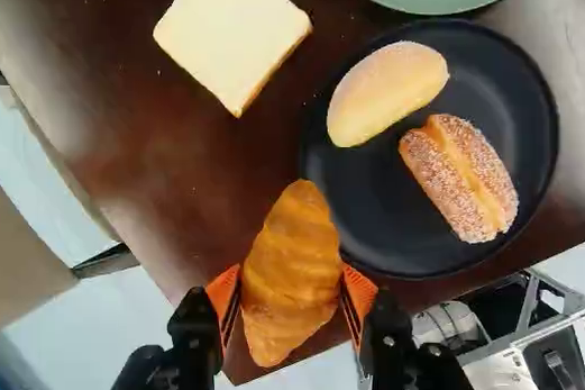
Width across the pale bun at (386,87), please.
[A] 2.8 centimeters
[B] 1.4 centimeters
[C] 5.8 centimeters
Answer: [C]
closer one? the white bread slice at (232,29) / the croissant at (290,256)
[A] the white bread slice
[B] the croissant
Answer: [B]
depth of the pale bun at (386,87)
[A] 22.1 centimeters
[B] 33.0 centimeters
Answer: [A]
